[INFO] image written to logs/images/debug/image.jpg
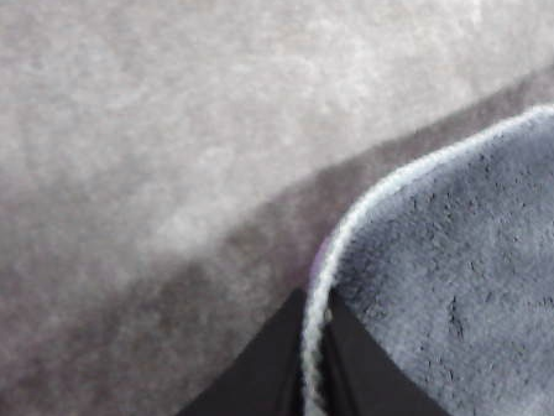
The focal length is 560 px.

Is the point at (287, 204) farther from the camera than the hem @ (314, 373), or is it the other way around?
The point at (287, 204).
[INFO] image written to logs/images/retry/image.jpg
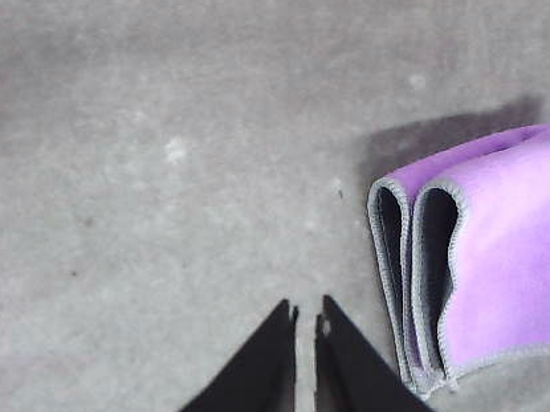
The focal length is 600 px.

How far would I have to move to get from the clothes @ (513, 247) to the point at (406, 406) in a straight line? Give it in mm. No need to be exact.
239 millimetres.
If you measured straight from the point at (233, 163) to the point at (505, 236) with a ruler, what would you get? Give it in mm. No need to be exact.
142 millimetres.
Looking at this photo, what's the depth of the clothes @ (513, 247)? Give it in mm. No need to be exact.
301 millimetres.
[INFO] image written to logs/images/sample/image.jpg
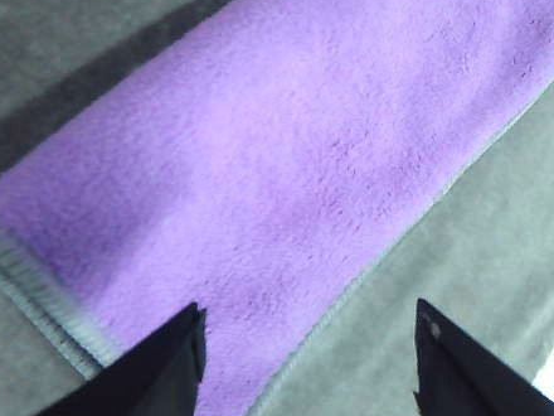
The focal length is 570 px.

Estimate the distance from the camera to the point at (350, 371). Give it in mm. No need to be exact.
234 millimetres.
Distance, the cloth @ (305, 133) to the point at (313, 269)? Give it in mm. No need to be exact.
47 millimetres.
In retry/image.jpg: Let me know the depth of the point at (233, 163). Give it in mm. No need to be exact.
261 millimetres.
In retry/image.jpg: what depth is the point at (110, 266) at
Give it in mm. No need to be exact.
244 millimetres.
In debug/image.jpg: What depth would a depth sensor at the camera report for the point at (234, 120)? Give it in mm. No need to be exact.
125 millimetres.
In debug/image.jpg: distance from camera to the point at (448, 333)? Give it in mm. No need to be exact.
152 millimetres.
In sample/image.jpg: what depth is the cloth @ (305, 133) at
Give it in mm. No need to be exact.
184 millimetres.
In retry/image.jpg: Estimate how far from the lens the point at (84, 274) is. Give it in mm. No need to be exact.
240 millimetres.
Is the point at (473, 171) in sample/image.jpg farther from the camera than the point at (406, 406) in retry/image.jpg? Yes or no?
Yes.
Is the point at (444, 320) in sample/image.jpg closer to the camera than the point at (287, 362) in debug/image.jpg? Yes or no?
No.
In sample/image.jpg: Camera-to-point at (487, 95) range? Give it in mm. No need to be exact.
244 millimetres.
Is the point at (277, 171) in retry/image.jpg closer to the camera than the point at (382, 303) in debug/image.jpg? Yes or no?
No.
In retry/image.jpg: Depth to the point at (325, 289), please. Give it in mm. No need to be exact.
283 millimetres.
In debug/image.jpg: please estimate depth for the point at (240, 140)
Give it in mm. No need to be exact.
125 millimetres.
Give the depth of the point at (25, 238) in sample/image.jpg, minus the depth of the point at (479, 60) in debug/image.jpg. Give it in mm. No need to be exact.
-44 millimetres.
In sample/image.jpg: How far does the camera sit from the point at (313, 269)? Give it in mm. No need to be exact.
197 millimetres.
